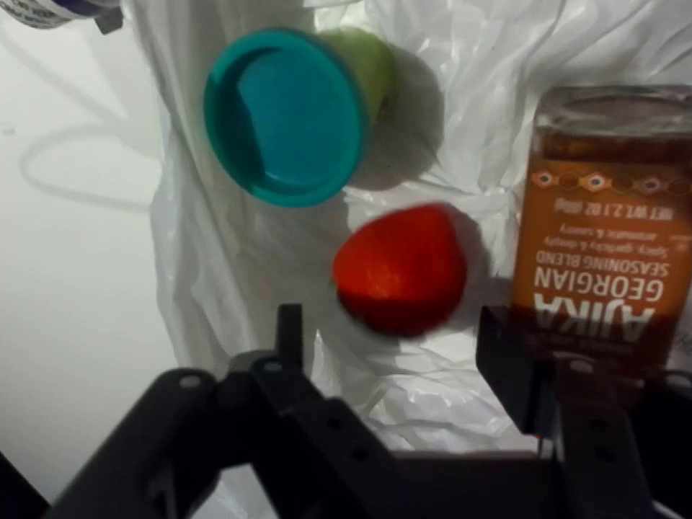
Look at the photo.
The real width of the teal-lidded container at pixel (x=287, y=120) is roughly 5.0 cm.
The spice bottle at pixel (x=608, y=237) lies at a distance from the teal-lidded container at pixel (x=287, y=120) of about 9.1 cm.
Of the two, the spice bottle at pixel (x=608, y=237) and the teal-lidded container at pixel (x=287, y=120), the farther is the teal-lidded container.
